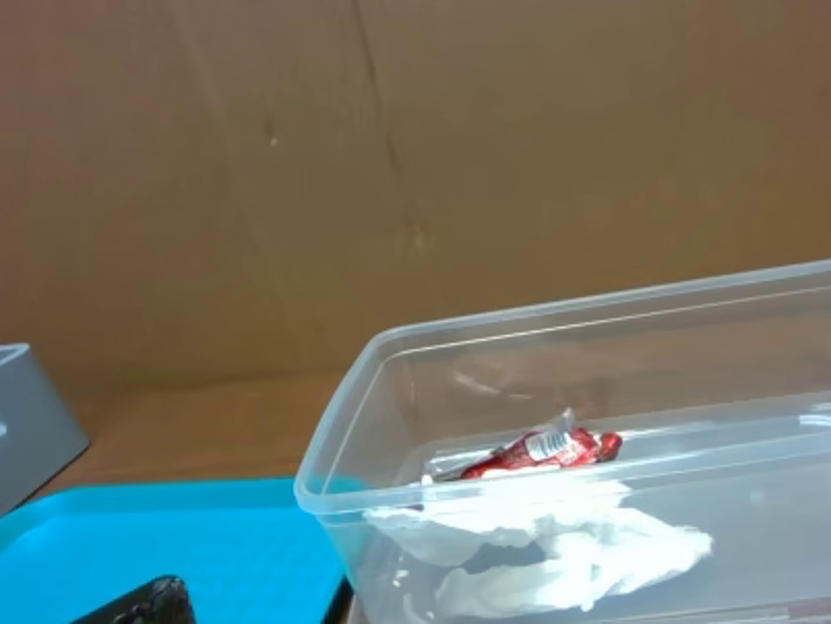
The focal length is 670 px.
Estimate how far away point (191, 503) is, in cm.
47.5
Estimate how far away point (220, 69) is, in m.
0.549
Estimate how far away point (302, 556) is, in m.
0.406
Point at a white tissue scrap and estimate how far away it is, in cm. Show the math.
Pixel: (627, 550)
Edge pixels: (447, 617), (685, 527)
Size in pixels = √((685 - 447)² + (617 - 527)²) = 254 px
Real size ≈ 12.0 cm
Depth = focal length · real size / size in pixels = 670 · 12.0 / 254 = 31.7 cm
